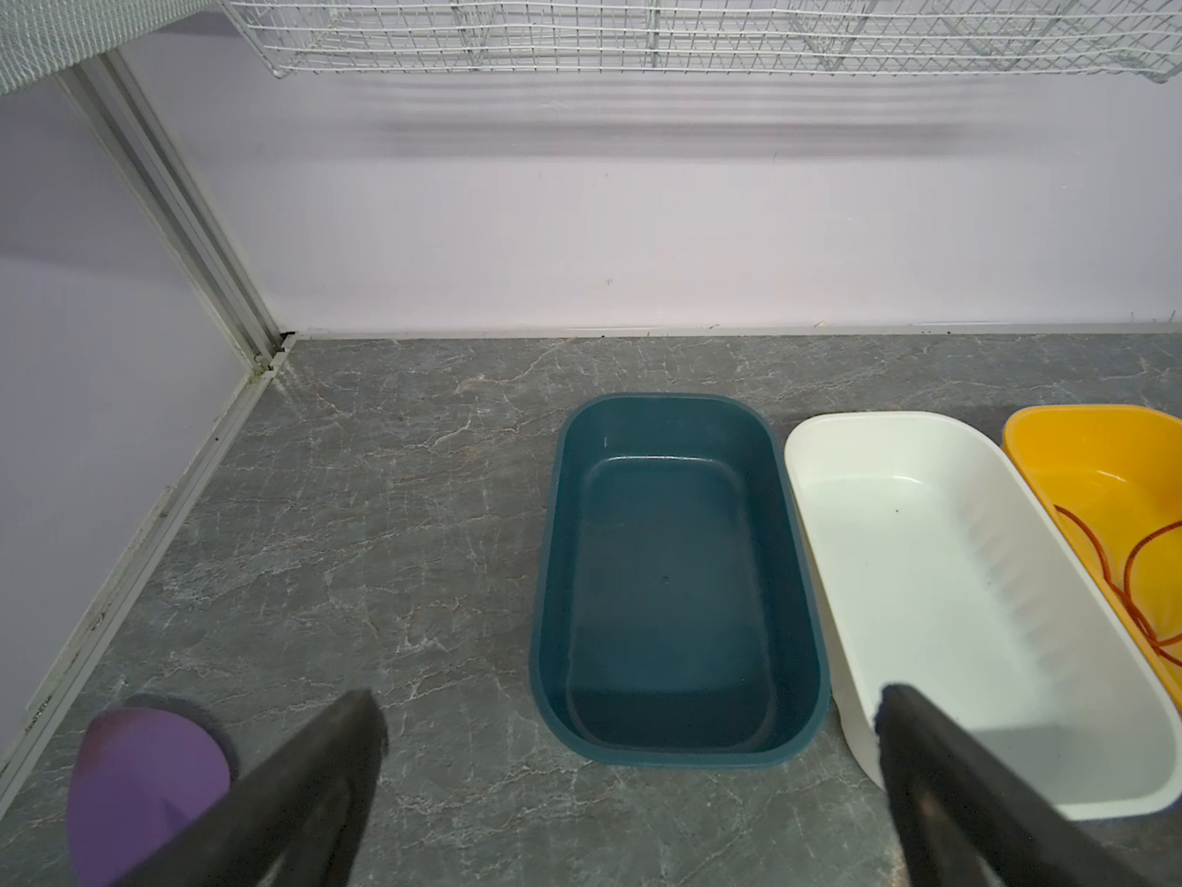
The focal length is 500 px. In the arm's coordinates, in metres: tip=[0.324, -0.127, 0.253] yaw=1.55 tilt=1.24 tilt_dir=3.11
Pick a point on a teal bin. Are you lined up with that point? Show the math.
Teal bin: pixel (669, 757)
Spot straight below the gripper: (607, 874)
Offset right in the image ~ 0.029 m
Offset up in the image ~ 0.036 m
Image right, in the arm's axes = (cos(yaw), sin(yaw)) = (cos(1.55), sin(1.55)) = (0.021, 1.000)
Image up, in the arm's axes = (-sin(yaw), cos(yaw)) = (-1.000, 0.021)
Move = offset right * image right + offset up * image up = 0.029 * (0.021, 1.000) + 0.036 * (-1.000, 0.021) = (-0.035, 0.030) m
Target = tip + move = (0.324, -0.127) + (-0.035, 0.030) = (0.289, -0.097) m
Distance to move = sqrt((-0.035)**2 + 0.030**2) = 0.046 m
Lined up (within 0.02 m)? 0.046 >= 0.02, so no
